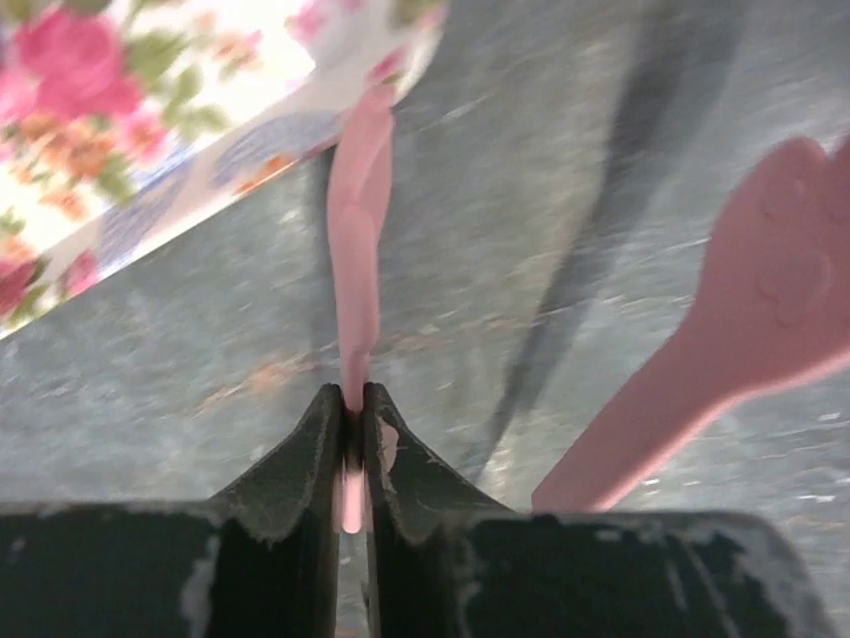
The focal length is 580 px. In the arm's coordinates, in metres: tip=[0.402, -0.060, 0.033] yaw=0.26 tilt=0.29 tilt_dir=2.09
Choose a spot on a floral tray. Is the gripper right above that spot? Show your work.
Floral tray: pixel (161, 100)
Going straight down, the gripper lands at: (355, 361)
Gap right in the image: about -0.042 m
Gap up in the image: about 0.070 m
Image right, in the arm's axes = (cos(yaw), sin(yaw)) = (cos(0.26), sin(0.26)) = (0.966, 0.257)
Image up, in the arm's axes = (-sin(yaw), cos(yaw)) = (-0.257, 0.966)
Move = gap right * image right + gap up * image up = -0.042 * (0.966, 0.257) + 0.070 * (-0.257, 0.966) = (-0.059, 0.057) m
Target = tip + move = (0.402, -0.060) + (-0.059, 0.057) = (0.343, -0.003) m
Length of the move = sqrt((-0.059)^2 + 0.057^2) = 0.082 m
Lined up (within 0.02 m)? 0.082 >= 0.02, so no
